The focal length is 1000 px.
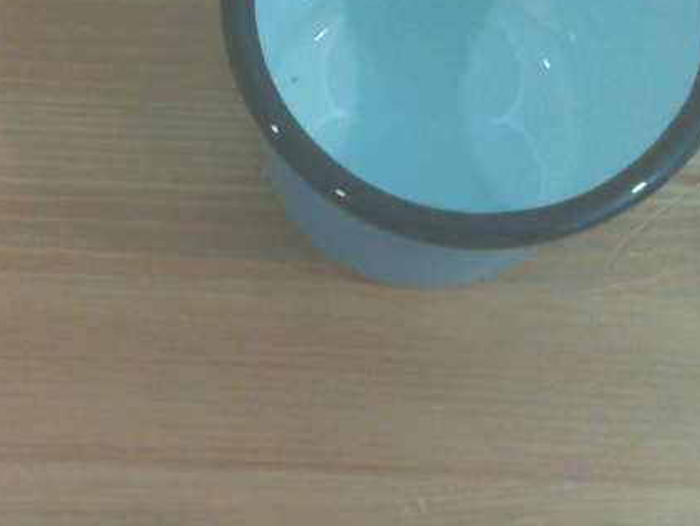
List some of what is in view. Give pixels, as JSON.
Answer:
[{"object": "mug", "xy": [476, 60]}]

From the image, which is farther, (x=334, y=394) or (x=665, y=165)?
(x=334, y=394)

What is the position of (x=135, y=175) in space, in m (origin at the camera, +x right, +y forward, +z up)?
(-0.054, 0.251, 0.022)

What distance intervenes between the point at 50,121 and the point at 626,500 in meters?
0.169

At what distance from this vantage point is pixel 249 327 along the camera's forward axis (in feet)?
0.804

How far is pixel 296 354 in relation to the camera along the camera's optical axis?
0.803 feet

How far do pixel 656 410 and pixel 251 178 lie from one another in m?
0.113

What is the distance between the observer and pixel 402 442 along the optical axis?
24.2cm

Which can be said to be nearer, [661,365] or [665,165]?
[665,165]

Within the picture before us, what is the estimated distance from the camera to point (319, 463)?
24.0cm

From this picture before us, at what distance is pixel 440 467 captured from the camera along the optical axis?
0.794 ft

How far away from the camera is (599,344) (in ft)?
0.819

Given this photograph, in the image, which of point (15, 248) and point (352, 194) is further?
point (15, 248)

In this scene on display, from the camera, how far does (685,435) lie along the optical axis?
247 millimetres

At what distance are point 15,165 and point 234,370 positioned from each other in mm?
76

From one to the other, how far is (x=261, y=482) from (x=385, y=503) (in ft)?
0.099

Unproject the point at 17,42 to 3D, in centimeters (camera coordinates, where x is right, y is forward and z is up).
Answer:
(-8.5, 25.5, 5.7)

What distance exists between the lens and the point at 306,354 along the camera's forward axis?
0.803 feet
